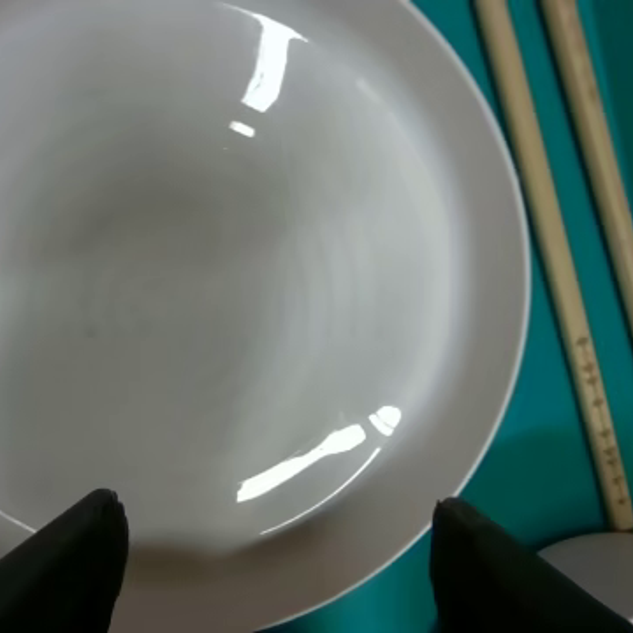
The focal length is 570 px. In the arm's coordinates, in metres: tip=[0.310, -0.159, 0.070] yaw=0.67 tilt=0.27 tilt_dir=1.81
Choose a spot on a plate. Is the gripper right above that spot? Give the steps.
Plate: pixel (136, 252)
Where the gripper would land: (249, 378)
Offset right in the image ≈ -0.032 m
Offset up in the image ≈ 0.037 m
Image right, in the arm's axes = (cos(yaw), sin(yaw)) = (cos(0.67), sin(0.67)) = (0.784, 0.621)
Image up, in the arm's axes = (-sin(yaw), cos(yaw)) = (-0.621, 0.784)
Move = offset right × image right + offset up × image up = -0.032 × (0.784, 0.621) + 0.037 × (-0.621, 0.784) = (-0.048, 0.009) m
New position = tip + move = (0.310, -0.159) + (-0.048, 0.009) = (0.262, -0.150) m
Distance to move = √((-0.048)² + 0.009²) = 0.049 m
Lined up (within 0.02 m)? 0.049 ≥ 0.02, so no
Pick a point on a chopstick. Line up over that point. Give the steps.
Chopstick: pixel (598, 150)
Where the gripper would land: (249, 378)
Offset right in the image ≈ 0.098 m
Offset up in the image ≈ 0.068 m
Image right, in the arm's axes = (cos(yaw), sin(yaw)) = (cos(0.67), sin(0.67)) = (0.784, 0.621)
Image up, in the arm's axes = (-sin(yaw), cos(yaw)) = (-0.621, 0.784)
Move = offset right × image right + offset up × image up = 0.098 × (0.784, 0.621) + 0.068 × (-0.621, 0.784) = (0.035, 0.114) m
New position = tip + move = (0.310, -0.159) + (0.035, 0.114) = (0.345, -0.045) m
Distance to move = √(0.035² + 0.114²) = 0.119 m
Already lined up (within 0.02 m)? 0.119 ≥ 0.02, so no
